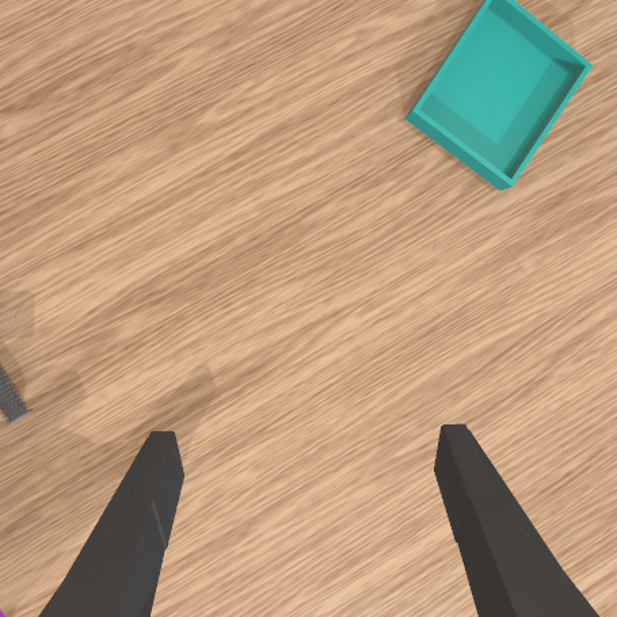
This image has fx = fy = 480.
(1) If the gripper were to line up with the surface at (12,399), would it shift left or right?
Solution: left
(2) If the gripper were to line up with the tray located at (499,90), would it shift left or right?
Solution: right
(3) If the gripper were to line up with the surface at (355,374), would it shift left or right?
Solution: right
